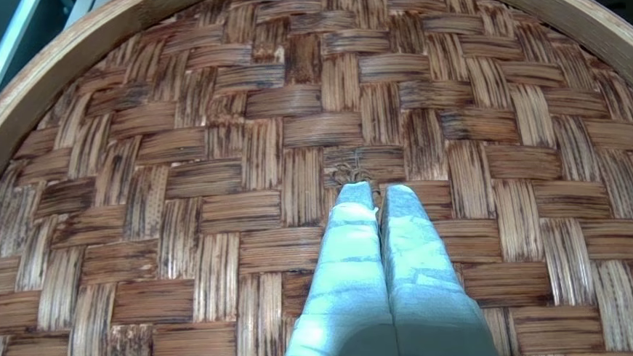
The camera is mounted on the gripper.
1. Give me the depth of the lid seen at x=197, y=166. Roughly is fine.
It's 16 cm away.
2. distance from camera to the spot at x=97, y=148? Roughly is fine.
Its depth is about 17 cm.
3. Estimate depth: the spot at x=129, y=32. Roughly is fine.
Looks like 20 cm.
4. please estimate depth for the spot at x=1, y=263
Roughly is fine.
Around 16 cm.
5. is the spot at x=265, y=213 further away than 8 cm from cam
Yes
